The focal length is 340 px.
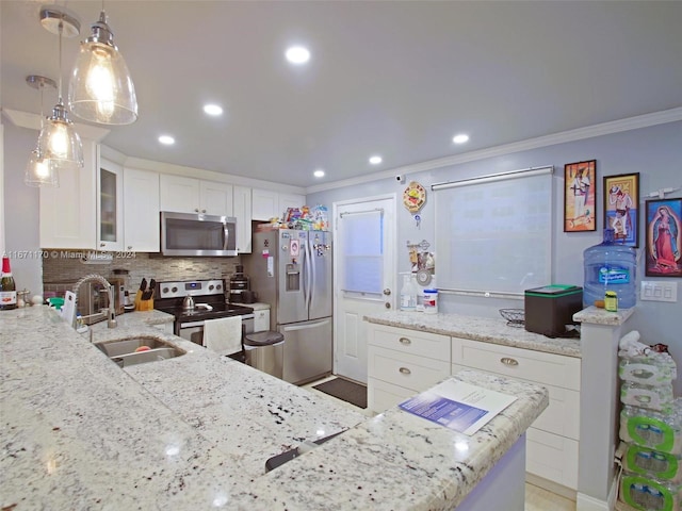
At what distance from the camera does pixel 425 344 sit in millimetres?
2504

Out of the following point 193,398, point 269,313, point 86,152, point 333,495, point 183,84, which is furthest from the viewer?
point 269,313

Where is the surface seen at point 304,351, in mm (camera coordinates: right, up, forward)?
(-408, -1069, 3754)

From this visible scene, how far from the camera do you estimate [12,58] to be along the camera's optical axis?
1.49 metres

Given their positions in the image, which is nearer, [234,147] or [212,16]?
[212,16]

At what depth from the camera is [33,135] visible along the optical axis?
7.11 feet

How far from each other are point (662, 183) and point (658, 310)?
2.61 ft

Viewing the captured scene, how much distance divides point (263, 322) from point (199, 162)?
1709 mm

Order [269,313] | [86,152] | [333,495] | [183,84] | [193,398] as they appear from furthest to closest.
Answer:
[269,313] → [86,152] → [183,84] → [193,398] → [333,495]

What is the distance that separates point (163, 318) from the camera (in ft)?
8.99

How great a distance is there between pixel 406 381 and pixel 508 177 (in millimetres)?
1823

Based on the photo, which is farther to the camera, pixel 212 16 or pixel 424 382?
pixel 424 382

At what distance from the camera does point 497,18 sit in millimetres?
1261

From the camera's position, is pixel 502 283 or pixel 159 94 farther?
pixel 502 283

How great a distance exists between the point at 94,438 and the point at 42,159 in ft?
4.90

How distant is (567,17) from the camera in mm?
1255

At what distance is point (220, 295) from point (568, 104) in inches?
141

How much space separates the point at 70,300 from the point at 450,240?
2.77 m

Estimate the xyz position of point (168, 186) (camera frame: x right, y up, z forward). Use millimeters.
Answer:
(-1653, 660, 3252)

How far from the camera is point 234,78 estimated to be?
5.48 ft

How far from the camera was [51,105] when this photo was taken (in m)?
2.03

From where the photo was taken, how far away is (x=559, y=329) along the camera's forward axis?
2.12 m

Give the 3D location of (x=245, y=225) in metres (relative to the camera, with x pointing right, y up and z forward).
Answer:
(-1.07, 0.34, 3.81)
